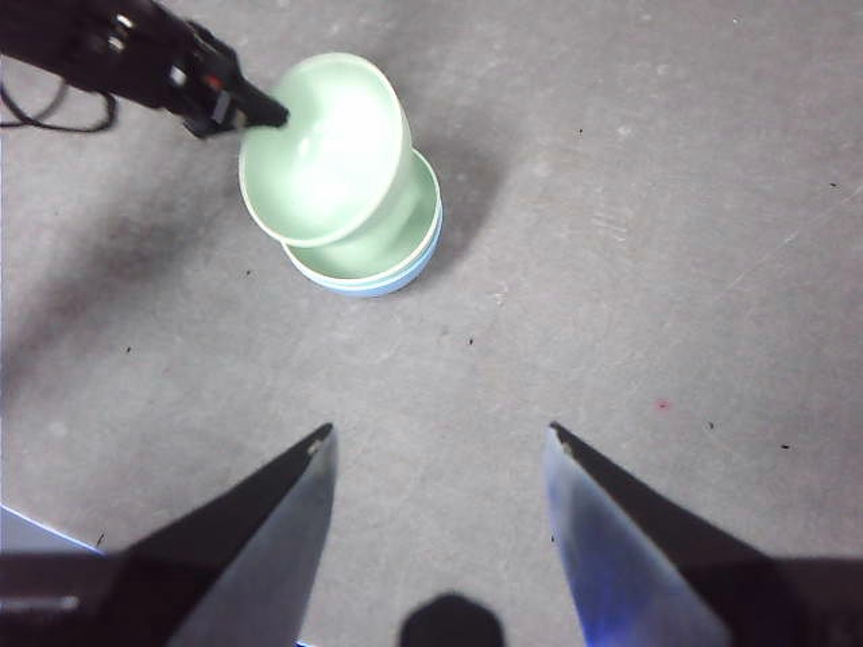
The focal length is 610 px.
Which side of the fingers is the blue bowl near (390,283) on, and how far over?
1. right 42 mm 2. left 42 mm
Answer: 2. left 42 mm
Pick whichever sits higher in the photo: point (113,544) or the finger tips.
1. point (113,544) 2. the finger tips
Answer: 2. the finger tips
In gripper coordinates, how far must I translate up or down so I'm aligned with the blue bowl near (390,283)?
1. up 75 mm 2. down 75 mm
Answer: 2. down 75 mm
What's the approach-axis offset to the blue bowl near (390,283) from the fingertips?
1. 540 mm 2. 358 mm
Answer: 2. 358 mm
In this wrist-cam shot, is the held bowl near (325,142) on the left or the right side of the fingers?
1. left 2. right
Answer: 1. left
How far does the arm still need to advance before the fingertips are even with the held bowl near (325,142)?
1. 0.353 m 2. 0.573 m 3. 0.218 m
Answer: 1. 0.353 m
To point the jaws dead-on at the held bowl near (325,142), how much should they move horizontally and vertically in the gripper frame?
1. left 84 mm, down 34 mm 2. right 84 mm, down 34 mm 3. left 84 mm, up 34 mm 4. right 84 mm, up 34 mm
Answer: 3. left 84 mm, up 34 mm
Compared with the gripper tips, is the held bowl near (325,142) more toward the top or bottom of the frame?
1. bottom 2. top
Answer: 2. top
